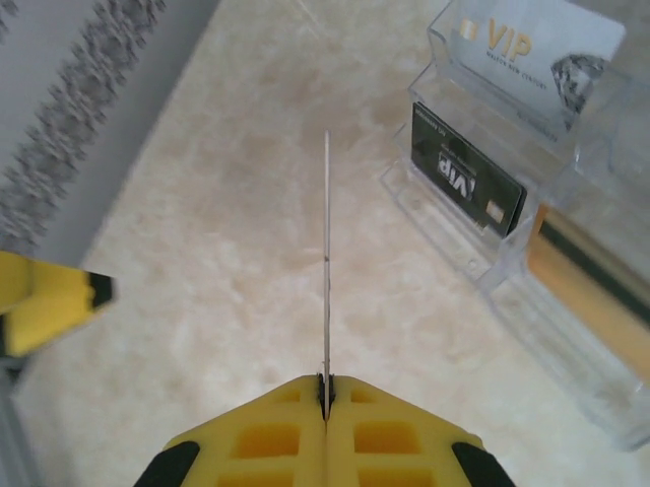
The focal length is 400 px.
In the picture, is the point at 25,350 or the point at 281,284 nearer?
the point at 25,350

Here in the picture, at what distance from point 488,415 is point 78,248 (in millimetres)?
592

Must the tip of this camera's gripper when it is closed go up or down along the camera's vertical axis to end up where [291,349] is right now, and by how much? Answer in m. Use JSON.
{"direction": "down", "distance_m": 0.045}

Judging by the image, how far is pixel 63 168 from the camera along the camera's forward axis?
0.540m

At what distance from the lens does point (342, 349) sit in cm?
29.1

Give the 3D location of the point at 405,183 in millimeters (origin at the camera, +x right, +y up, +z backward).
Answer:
(61, 49, -302)

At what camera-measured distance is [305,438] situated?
6.5 cm

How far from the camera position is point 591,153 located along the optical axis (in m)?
0.170

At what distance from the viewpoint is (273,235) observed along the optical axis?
360mm

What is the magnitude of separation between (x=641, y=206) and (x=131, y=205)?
1.702 ft

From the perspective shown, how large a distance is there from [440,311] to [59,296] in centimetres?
22.8

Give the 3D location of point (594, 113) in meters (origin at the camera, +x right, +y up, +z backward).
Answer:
(0.113, 0.057, -0.166)

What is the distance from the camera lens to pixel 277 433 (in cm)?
7.1

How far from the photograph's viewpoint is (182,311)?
0.399 metres

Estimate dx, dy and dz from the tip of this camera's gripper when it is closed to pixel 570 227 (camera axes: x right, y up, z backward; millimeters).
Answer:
(102, 44, -73)

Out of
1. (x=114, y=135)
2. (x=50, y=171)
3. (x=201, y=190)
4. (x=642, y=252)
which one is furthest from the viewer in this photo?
(x=114, y=135)

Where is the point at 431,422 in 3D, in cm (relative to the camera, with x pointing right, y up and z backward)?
(1.8, -3.0, -6.9)

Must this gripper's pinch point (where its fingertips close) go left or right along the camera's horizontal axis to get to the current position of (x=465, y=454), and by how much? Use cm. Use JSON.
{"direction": "right", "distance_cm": 2.1}

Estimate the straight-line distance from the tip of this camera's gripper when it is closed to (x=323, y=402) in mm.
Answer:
17

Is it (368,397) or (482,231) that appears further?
(482,231)

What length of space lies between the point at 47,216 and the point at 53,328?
41.1cm

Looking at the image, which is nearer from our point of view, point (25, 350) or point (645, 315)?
point (645, 315)

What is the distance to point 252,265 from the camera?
14.33 inches

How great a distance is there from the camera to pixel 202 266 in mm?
402

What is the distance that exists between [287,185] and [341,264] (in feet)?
0.336

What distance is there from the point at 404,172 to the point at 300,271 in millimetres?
115

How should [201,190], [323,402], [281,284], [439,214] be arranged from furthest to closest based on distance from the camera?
[201,190], [281,284], [439,214], [323,402]
